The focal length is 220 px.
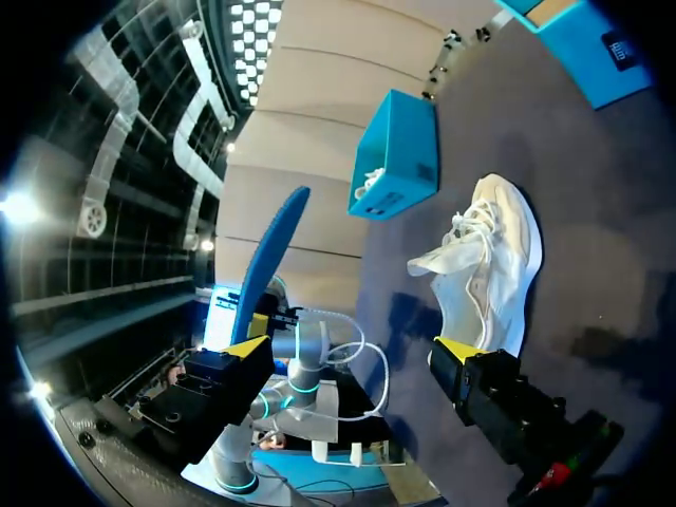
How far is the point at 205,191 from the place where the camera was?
5.374 metres

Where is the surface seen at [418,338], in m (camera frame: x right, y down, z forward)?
(0.153, 0.182, 0.478)

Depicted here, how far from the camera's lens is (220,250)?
1.853 m

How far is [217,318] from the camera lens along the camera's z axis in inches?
64.32

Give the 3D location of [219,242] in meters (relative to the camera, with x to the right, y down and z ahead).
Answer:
(-1.264, -0.166, 1.832)

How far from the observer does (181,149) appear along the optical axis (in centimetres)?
377.9

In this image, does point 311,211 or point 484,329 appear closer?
point 484,329

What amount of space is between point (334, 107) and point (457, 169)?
2149 millimetres

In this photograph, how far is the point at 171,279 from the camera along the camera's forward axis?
189.14 inches

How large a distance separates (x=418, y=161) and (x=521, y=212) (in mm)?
316

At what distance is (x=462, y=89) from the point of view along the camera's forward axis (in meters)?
0.374

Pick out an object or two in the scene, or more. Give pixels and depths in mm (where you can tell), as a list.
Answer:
- shoe (486, 273): 212 mm
- insole (266, 267)

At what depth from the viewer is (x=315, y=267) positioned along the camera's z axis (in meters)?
2.052

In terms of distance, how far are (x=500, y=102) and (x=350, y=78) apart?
7.388ft

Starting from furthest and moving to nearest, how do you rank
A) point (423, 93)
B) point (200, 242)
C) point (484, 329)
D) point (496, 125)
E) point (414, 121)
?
point (200, 242), point (423, 93), point (414, 121), point (496, 125), point (484, 329)

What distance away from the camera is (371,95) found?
1.921 m

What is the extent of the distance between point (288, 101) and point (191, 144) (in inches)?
175.97
